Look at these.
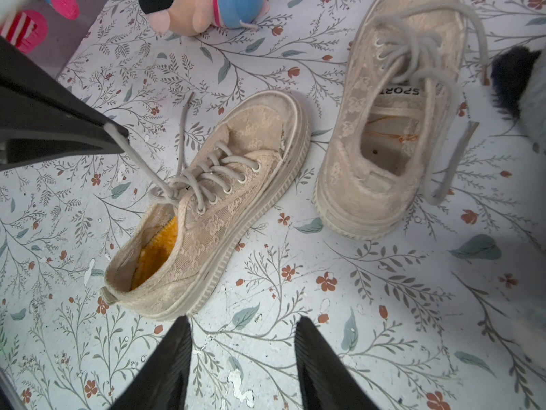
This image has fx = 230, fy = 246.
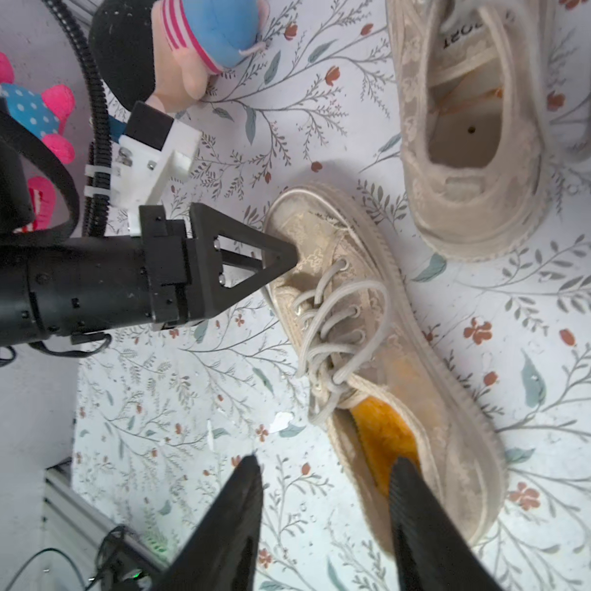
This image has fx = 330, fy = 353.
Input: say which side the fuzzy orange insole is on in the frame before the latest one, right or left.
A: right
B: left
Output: B
